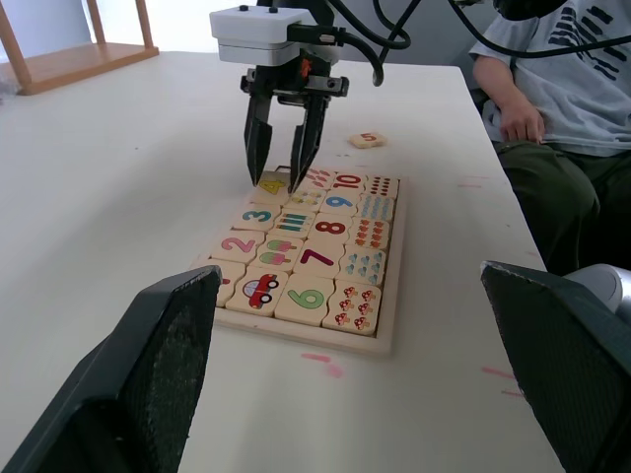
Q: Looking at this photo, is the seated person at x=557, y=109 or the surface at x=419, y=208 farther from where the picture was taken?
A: The seated person at x=557, y=109.
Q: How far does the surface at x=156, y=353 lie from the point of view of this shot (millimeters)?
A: Approximately 62 mm.
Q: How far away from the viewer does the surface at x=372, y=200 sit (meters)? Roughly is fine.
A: Approximately 0.31 m.
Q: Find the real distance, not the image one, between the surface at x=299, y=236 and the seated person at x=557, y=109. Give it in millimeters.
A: Approximately 890 mm.
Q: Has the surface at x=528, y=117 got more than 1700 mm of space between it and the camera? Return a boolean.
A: False
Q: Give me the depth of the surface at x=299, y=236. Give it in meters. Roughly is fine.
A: Approximately 0.27 m.
